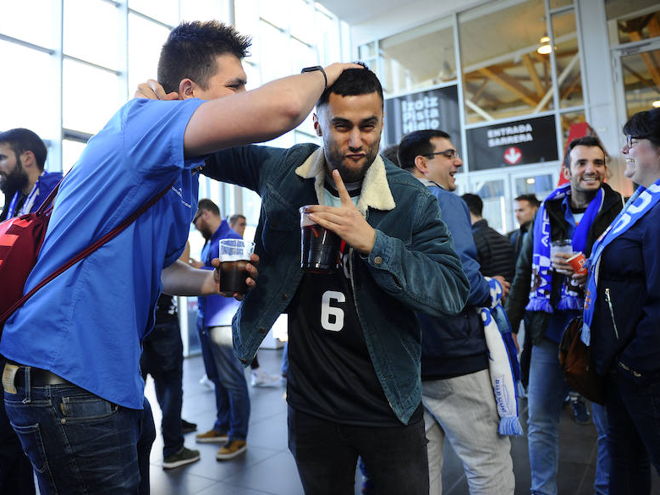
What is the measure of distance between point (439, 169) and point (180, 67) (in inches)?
56.0

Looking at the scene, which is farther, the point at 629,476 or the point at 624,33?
the point at 624,33

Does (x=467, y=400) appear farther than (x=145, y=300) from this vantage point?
Yes

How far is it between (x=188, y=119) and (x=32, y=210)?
6.41ft

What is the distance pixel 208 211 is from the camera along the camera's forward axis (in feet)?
13.1

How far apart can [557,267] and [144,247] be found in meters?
1.83

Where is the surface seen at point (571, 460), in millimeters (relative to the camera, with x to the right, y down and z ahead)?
(1595, 1408, 3145)

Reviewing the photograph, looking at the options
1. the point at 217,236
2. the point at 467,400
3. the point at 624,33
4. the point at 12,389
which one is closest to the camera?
the point at 12,389

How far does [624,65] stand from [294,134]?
6273mm

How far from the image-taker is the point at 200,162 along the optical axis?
3.56 feet

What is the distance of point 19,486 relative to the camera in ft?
7.26

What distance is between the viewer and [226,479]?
315 centimetres

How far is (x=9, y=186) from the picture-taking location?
277 cm

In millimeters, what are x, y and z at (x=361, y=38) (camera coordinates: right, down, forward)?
(768, -5052, 11571)

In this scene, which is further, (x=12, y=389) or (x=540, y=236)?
(x=540, y=236)

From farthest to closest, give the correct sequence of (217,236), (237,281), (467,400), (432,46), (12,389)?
(432,46) → (217,236) → (467,400) → (237,281) → (12,389)

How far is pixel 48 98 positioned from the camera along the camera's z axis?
624 centimetres

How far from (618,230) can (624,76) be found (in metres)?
8.39

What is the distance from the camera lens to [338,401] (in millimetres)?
1371

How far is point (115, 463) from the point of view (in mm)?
1024

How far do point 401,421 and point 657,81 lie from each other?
939 centimetres

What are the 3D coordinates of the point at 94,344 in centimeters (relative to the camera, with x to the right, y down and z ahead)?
(-50, 20, 101)

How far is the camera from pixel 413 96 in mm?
10840
